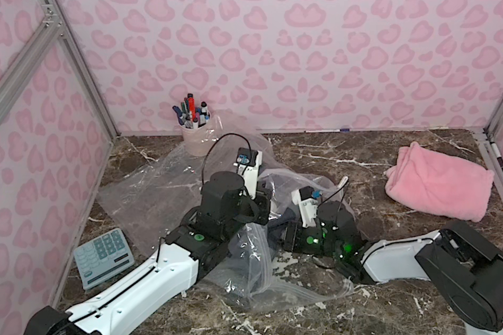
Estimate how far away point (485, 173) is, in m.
1.06
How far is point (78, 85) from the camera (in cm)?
108.6
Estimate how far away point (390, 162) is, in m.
1.16
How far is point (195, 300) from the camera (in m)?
0.90
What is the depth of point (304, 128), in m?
1.26
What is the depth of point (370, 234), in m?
1.01
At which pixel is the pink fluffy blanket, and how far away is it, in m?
(430, 181), 1.062 m
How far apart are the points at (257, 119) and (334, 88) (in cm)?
26.3
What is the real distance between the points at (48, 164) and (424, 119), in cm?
106.3
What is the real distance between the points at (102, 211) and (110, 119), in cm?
31.5
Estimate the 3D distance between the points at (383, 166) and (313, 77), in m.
0.33
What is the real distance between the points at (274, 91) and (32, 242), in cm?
72.0
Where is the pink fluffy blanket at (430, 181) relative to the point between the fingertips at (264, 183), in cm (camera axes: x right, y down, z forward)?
43.4, 0.6, 22.1
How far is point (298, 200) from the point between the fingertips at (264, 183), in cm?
9.2
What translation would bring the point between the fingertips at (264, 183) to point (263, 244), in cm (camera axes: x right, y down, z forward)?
0.1, 12.0, -4.5
